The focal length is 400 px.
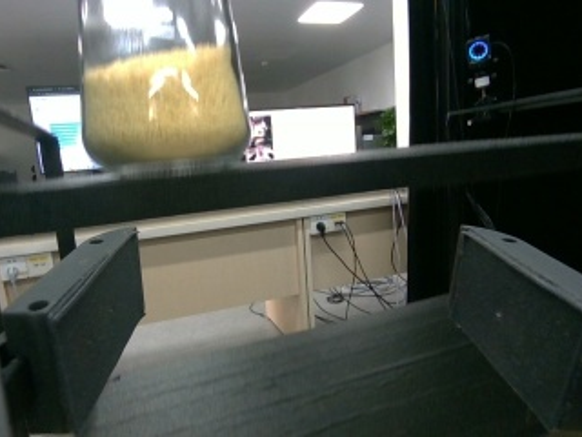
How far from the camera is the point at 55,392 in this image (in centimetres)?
6.4

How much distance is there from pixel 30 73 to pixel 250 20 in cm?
259.3

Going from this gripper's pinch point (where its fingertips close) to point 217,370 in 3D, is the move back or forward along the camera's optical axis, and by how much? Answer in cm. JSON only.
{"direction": "forward", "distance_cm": 17.7}

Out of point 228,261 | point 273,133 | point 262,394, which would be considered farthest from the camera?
point 273,133

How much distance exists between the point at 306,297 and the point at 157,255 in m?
0.619

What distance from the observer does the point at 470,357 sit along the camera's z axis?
28.4 centimetres

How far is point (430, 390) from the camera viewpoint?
0.252 m

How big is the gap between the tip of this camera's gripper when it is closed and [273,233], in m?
1.391

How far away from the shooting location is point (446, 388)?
0.828 ft

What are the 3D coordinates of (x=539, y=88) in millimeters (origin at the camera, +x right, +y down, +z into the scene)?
(647, -341, 1073)

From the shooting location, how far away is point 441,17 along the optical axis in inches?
45.04

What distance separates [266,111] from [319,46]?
3518 mm

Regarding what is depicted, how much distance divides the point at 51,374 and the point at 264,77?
234.33 inches

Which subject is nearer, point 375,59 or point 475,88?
point 475,88

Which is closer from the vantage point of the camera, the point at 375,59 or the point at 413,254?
the point at 413,254

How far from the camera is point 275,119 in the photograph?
1766mm

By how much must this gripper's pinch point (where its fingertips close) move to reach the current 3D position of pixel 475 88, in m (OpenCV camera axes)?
(0.527, -0.382, 1.057)

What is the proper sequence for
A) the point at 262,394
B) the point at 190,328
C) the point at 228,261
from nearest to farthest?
1. the point at 262,394
2. the point at 228,261
3. the point at 190,328

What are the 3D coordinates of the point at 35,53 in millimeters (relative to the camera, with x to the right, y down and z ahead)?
(-2611, -1683, 3842)

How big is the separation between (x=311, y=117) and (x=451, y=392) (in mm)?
1695

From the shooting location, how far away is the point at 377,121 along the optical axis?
4.672 meters

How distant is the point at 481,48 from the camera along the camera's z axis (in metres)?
1.104

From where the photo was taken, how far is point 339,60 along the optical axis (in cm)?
525.2

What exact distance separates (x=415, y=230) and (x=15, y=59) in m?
4.408

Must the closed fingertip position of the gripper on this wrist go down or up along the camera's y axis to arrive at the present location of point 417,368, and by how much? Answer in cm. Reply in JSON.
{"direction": "down", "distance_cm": 9.5}

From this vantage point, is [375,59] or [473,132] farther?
[375,59]

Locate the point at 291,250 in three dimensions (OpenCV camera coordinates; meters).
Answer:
(0.000, 0.124, 1.549)
